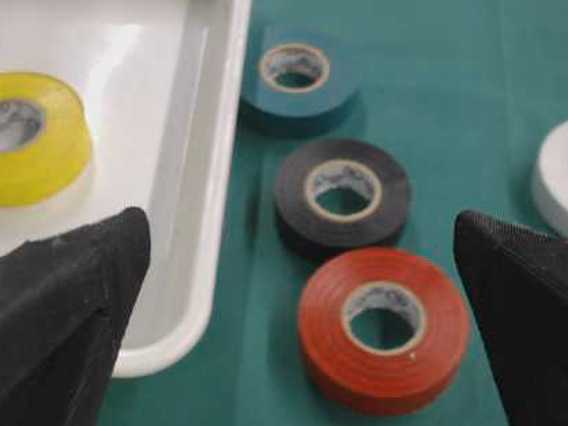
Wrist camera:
please estimate depth for the spot at (298, 199)
(1) 0.41 meters
(2) 0.67 meters
1

Tell me the distance from the viewpoint to the spot at (382, 207).
(1) 0.21 meters
(2) 0.06 meters
(3) 0.11 meters
(4) 0.41 meters
4

What depth does the camera see the spot at (327, 342) at?
(1) 0.37 meters
(2) 0.20 meters
(3) 0.06 meters
(4) 0.10 meters
1

the spot at (251, 42) further from lens than the spot at (414, 328)
(1) Yes
(2) No
1

what is distance of the spot at (315, 184) to the camera
(1) 0.21 meters
(2) 0.30 meters
(3) 0.42 meters
(4) 0.60 meters
3

What's the distance to the spot at (33, 206) from the camera position?
(1) 0.28 meters
(2) 0.97 meters
(3) 0.64 meters
(4) 0.42 meters
4

If you measured straight from the spot at (251, 42) to the spot at (327, 342) with a ruler, what would you get?
(1) 0.34 meters
(2) 0.19 meters
(3) 0.62 meters
2

